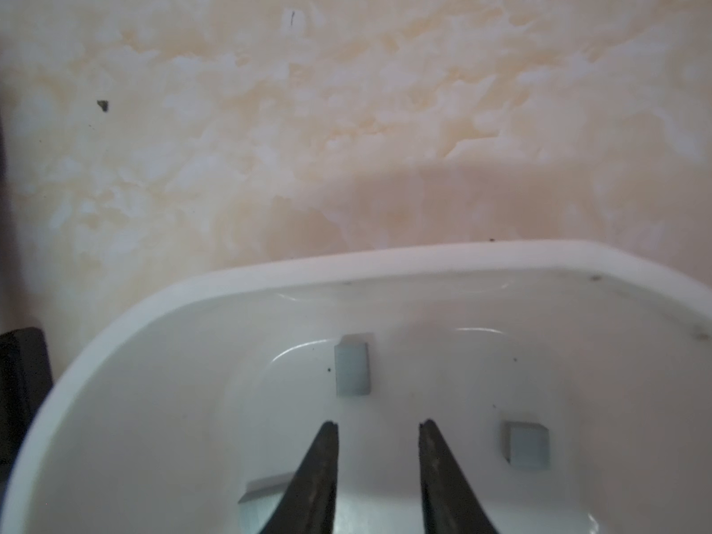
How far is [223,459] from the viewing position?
0.120m

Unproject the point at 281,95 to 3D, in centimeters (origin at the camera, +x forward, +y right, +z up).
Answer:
(14.7, -3.5, 7.7)

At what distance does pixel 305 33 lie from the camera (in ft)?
0.493

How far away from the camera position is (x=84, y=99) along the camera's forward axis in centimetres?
16.1

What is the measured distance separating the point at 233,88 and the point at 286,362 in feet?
0.411

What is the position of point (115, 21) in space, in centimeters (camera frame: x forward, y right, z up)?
(16.6, -12.5, 12.0)

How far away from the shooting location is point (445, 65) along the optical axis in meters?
0.138

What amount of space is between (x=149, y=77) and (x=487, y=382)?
8.17 inches

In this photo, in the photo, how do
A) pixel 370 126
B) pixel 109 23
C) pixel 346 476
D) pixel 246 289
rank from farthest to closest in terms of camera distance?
pixel 109 23 → pixel 370 126 → pixel 346 476 → pixel 246 289

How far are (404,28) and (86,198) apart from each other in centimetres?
17.1

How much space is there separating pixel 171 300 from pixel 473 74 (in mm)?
147

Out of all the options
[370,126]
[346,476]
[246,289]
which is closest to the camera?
[246,289]

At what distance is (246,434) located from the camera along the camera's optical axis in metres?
0.123

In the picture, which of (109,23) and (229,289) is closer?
(229,289)

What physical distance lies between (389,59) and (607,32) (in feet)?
0.332

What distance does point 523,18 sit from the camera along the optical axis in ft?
0.446

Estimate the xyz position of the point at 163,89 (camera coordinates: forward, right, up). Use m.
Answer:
(0.156, -0.095, 0.083)

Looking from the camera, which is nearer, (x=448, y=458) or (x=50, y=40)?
(x=448, y=458)

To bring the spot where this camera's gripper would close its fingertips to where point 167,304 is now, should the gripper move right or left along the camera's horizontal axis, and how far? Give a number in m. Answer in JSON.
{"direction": "left", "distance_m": 0.046}

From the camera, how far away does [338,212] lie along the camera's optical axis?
0.135 m

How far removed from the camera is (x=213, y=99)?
151 mm

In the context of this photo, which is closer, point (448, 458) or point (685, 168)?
point (448, 458)

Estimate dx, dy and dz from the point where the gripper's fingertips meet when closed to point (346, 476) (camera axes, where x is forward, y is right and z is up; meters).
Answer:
(0.021, -0.009, -0.025)

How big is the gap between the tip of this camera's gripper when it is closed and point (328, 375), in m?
0.033

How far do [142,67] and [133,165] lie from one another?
1.94 inches

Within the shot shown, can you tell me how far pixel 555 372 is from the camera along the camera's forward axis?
0.110 meters

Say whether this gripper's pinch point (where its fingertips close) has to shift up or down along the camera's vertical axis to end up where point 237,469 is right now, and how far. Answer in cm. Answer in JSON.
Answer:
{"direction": "down", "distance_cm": 2.4}
